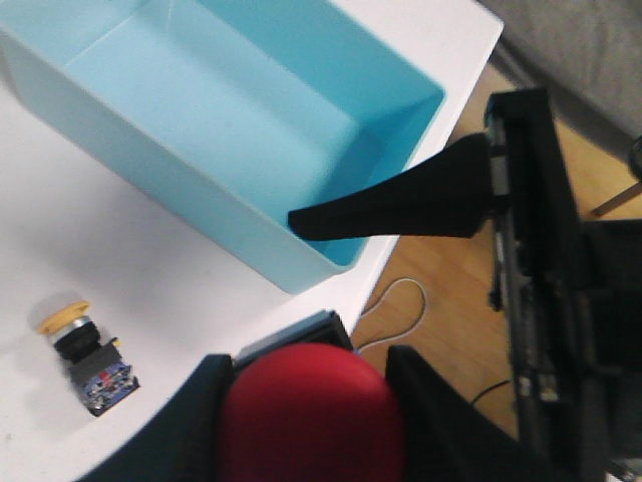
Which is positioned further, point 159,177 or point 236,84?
point 236,84

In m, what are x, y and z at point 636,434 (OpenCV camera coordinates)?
(0.091, 0.062, 0.143)

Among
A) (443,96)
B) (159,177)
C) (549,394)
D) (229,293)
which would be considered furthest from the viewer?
(443,96)

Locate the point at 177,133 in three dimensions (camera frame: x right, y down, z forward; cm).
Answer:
(-13.0, -7.7, 44.3)

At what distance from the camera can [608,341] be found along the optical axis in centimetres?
13.2

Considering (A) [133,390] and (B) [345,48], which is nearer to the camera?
(A) [133,390]

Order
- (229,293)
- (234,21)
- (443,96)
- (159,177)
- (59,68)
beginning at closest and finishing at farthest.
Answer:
1. (59,68)
2. (159,177)
3. (229,293)
4. (443,96)
5. (234,21)

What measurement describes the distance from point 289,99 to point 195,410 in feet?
1.49

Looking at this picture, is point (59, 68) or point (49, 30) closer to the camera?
point (59, 68)

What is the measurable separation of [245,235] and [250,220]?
0.089ft

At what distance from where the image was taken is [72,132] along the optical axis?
0.40 metres

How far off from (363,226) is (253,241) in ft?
0.72

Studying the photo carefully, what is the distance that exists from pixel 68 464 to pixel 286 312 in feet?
0.62

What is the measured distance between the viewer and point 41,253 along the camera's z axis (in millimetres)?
373

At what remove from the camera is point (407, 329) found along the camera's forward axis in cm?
141.0

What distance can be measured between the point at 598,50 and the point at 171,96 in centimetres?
97.2

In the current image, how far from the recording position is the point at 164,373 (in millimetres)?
374

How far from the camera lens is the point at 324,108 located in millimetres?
520

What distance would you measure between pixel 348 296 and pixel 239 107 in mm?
210

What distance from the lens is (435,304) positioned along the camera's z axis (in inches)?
58.23

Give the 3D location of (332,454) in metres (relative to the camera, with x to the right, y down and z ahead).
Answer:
(0.002, 0.039, 0.083)

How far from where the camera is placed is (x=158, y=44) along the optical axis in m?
0.47

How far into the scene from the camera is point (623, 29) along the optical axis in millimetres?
1127
